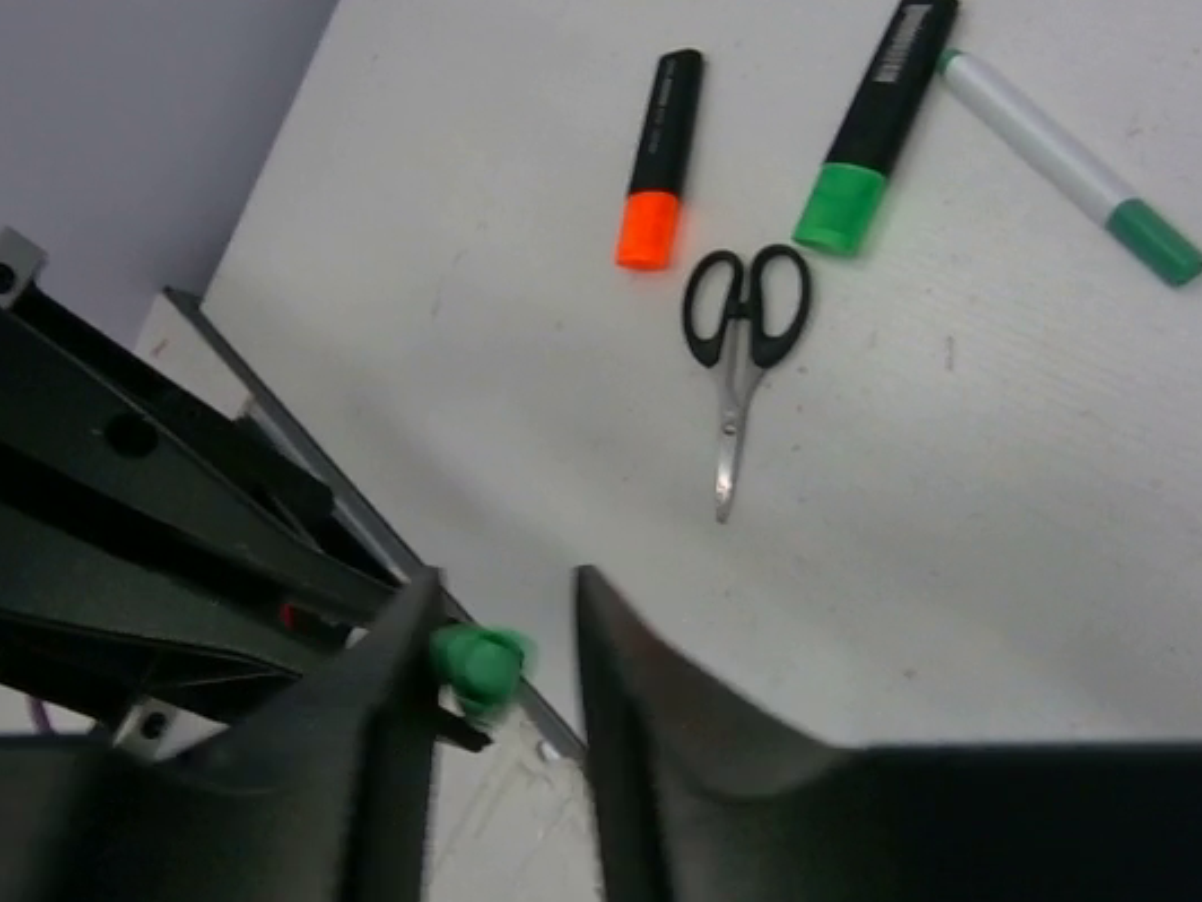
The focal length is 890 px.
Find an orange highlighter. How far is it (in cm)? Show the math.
Location: (660, 154)
Edge pixels: (641, 269), (681, 51)
Apparent size = √((681 − 641)² + (269 − 51)²) = 222 px
Real size ≈ 10.5 cm
Depth = focal length × real size ÷ apparent size = 890 × 10.5 ÷ 222 = 42.1 cm
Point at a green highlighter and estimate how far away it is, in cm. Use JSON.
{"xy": [877, 120], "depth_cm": 33.7}
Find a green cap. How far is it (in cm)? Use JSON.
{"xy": [1155, 243], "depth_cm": 27.5}
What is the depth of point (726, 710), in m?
0.09
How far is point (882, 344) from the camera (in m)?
0.34
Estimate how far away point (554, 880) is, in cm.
38.4
